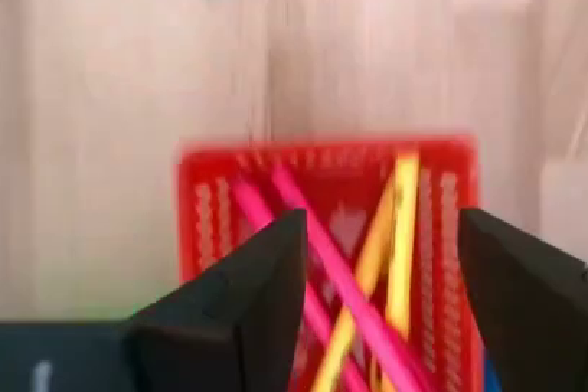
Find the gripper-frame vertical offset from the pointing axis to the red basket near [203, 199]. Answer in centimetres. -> The gripper should go 2.5 centimetres down.
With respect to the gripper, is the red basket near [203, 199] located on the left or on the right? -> Left.
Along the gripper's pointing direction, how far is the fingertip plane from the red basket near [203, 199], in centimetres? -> Something like 6.9 centimetres.
